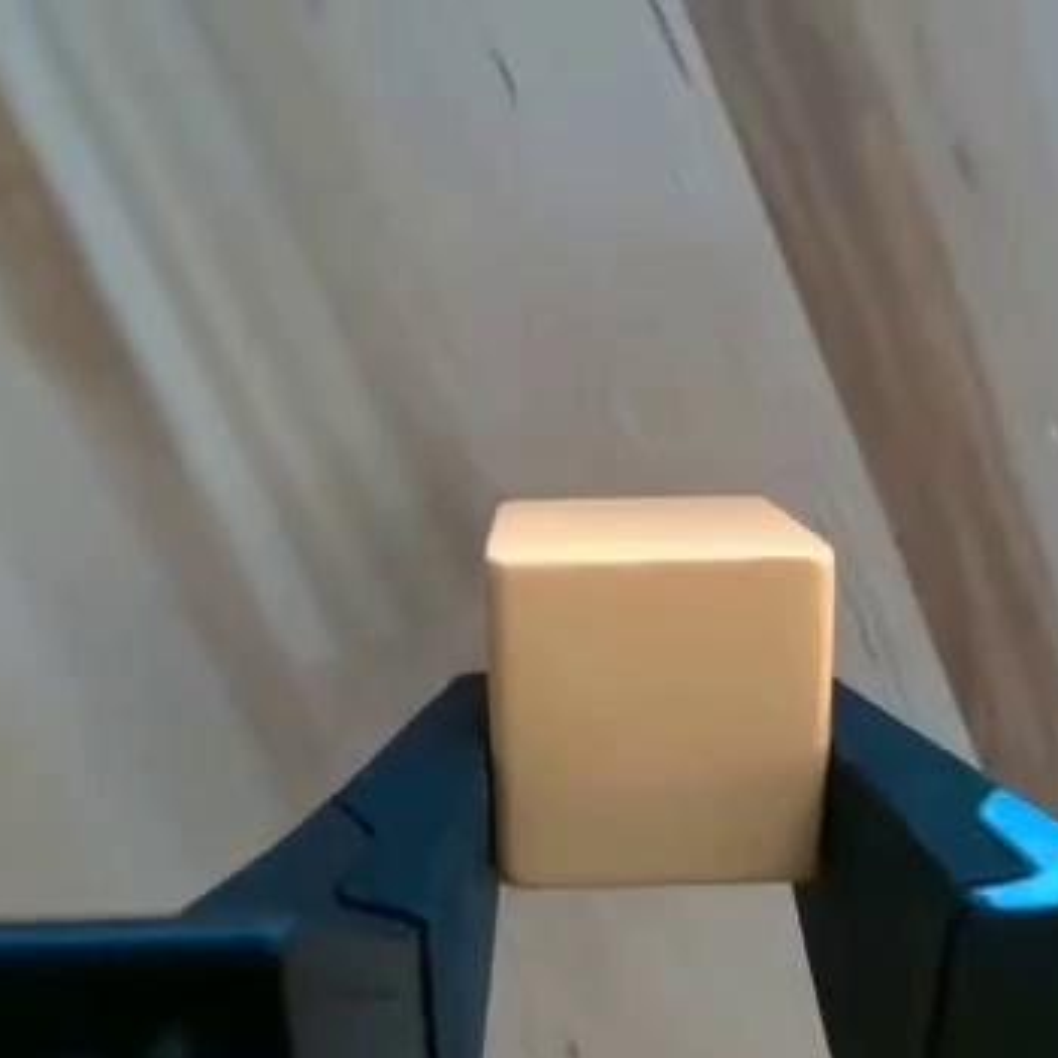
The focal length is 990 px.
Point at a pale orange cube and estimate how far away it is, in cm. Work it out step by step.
Pixel: (657, 593)
Endpoints: (491, 692), (829, 692)
Apparent span = 829 - 491 = 338 px
Physical span: about 2.9 cm
Distance = focal length * physical span / apparent span = 990 * 2.9 / 338 = 8.5 cm
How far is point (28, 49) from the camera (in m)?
0.135
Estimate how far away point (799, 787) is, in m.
0.085
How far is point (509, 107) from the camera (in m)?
0.128
